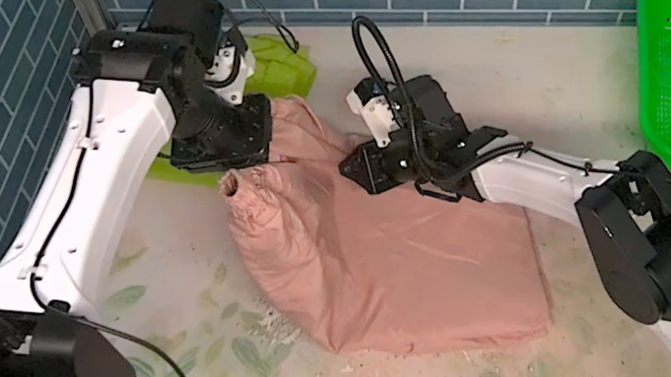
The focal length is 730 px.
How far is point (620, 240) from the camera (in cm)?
61.8
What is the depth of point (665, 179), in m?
0.65
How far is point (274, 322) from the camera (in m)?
0.91
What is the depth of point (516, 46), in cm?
123.1
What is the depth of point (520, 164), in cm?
74.3
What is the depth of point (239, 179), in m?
0.73
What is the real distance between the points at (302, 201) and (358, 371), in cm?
22.2
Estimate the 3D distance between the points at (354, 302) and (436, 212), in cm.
17.3
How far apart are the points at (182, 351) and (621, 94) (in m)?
0.74
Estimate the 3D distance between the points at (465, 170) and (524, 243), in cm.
22.9
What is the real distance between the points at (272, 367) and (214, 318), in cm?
10.4
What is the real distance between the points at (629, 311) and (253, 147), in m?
0.39
